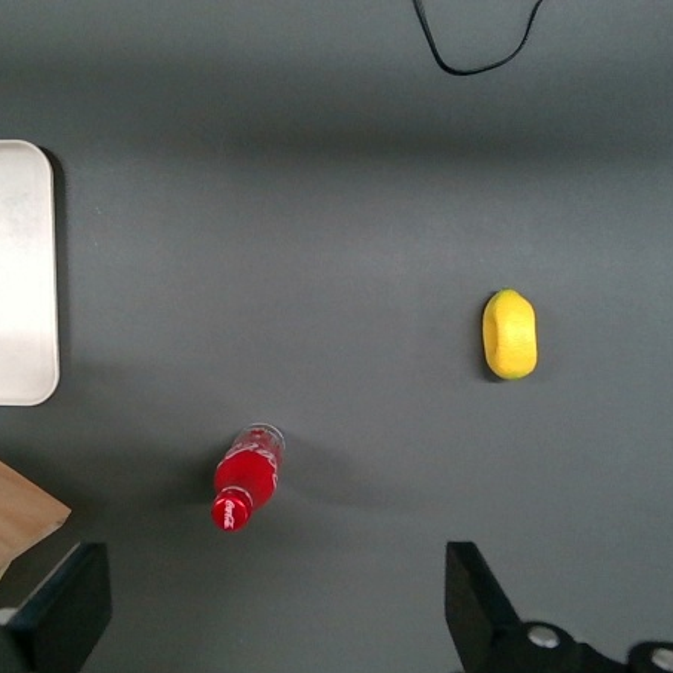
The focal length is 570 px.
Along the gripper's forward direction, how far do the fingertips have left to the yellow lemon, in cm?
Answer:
38.0cm
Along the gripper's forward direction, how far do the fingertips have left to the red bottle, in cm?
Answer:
29.1cm
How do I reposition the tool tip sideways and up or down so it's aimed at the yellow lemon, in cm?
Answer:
19.5cm to the right, 2.7cm up
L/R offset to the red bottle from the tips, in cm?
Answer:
4.0cm to the left
